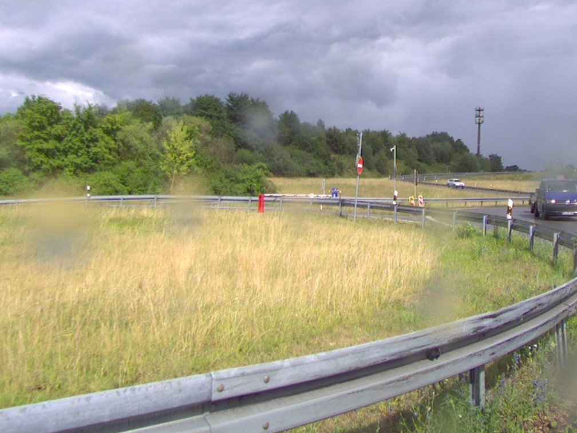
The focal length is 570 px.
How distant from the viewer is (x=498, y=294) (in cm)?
907

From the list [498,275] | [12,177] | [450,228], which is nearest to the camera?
[498,275]

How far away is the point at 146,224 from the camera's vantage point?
1019 inches

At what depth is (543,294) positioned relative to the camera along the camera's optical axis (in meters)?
8.47

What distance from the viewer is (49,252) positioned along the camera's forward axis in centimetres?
1830

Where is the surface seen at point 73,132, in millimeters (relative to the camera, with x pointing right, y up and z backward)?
(-18945, 7237, -51484)

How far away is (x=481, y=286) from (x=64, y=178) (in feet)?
151

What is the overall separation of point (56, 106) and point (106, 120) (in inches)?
167

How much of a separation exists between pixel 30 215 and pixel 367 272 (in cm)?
2260

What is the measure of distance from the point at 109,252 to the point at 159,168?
35.9 metres

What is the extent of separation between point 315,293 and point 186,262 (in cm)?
479

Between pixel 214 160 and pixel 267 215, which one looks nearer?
pixel 267 215

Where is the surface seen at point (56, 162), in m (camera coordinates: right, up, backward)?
(-19.99, 4.51, -50.47)

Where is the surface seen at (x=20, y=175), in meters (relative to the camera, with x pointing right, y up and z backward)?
(-22.92, 3.41, -50.38)

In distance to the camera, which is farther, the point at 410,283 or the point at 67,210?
the point at 67,210

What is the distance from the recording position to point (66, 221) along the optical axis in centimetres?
2580

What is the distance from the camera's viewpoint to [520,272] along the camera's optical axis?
1097cm

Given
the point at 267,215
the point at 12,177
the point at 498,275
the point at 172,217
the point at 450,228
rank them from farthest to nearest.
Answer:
the point at 12,177
the point at 172,217
the point at 267,215
the point at 450,228
the point at 498,275

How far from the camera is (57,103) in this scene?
51.5 metres

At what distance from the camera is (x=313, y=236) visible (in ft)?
65.6

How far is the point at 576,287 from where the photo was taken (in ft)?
17.2

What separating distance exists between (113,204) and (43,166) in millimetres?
15696

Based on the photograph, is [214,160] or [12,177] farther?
[214,160]
